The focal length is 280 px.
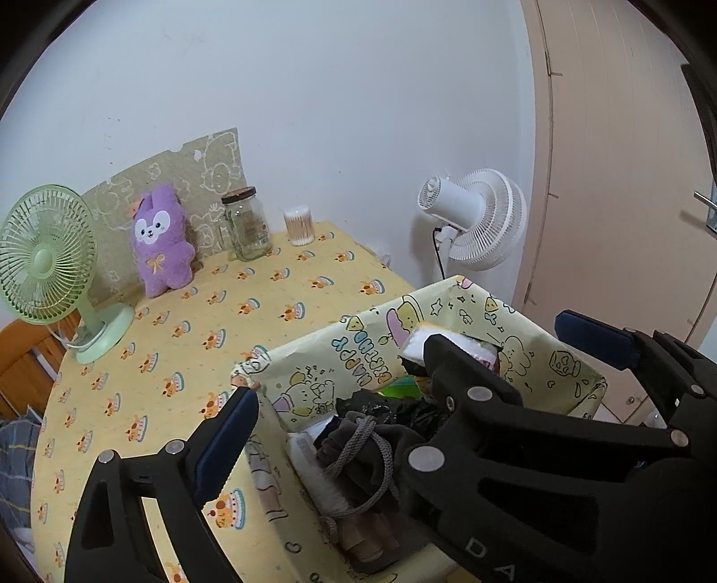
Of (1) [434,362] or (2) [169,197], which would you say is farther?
(2) [169,197]

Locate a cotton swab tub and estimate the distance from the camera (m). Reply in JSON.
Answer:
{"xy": [299, 224], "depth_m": 0.525}

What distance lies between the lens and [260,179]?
0.541m

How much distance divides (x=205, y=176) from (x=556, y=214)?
1159 mm

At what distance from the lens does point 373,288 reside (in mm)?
394

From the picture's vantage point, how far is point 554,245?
90.0cm

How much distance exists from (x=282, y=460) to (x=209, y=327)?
0.287 m

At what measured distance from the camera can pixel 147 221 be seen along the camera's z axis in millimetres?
405

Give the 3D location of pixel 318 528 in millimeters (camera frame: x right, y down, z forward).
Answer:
(-22, 112, 111)

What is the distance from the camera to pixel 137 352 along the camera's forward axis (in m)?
0.325

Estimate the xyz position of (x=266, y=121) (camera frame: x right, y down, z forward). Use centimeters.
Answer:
(-20.9, -42.2, 47.2)

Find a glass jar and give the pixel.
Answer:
(246, 224)

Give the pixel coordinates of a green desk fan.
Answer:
(49, 260)

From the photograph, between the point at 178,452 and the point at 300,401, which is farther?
the point at 300,401

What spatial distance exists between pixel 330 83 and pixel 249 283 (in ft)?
1.636

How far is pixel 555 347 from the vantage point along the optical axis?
149mm

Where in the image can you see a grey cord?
[387,457]

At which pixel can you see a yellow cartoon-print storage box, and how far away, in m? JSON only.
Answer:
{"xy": [358, 354], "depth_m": 0.198}

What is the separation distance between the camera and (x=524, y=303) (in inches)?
46.03

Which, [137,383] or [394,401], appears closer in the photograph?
[394,401]

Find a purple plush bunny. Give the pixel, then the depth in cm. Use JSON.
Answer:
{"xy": [161, 242], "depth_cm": 42.0}

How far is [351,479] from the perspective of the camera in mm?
131

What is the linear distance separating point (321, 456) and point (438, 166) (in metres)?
0.820
